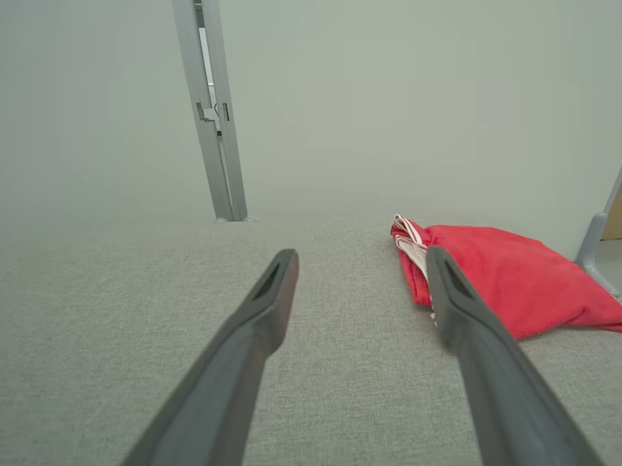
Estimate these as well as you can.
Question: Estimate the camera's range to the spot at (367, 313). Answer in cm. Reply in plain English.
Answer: Measured from the camera, the spot at (367, 313) is 29cm away.

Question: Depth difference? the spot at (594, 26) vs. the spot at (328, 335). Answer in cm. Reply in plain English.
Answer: With the spot at (328, 335) set to zero depth, the spot at (594, 26) sits at 31cm.

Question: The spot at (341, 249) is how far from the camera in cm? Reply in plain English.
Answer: From the lens, the spot at (341, 249) is about 39cm away.

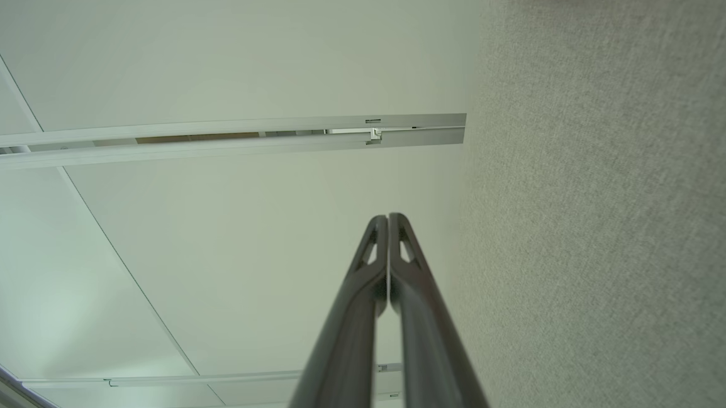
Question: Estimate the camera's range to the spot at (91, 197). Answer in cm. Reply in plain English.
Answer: Measured from the camera, the spot at (91, 197) is 81cm away.

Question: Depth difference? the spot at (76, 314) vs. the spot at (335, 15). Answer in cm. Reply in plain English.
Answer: With the spot at (335, 15) set to zero depth, the spot at (76, 314) sits at 45cm.

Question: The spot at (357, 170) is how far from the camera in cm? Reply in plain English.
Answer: From the lens, the spot at (357, 170) is about 78cm away.

